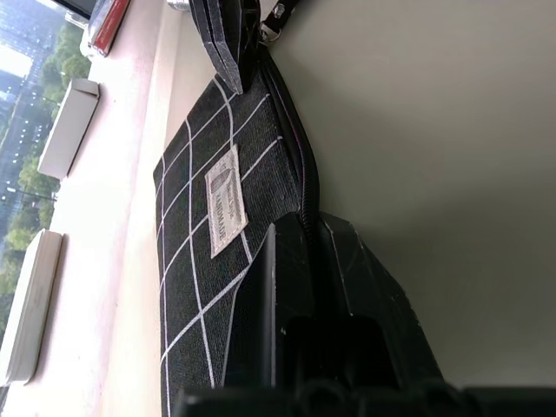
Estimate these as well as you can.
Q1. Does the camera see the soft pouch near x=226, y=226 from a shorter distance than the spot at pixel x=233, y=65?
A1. Yes.

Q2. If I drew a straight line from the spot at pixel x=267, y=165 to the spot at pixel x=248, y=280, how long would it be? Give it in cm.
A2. About 5.9 cm.

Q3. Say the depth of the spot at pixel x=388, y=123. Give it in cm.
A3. About 10.1 cm.

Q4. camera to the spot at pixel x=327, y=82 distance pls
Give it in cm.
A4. About 12.2 cm.

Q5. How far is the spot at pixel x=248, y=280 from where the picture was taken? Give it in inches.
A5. About 2.8 in.

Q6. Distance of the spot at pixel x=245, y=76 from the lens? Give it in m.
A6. About 0.153 m.

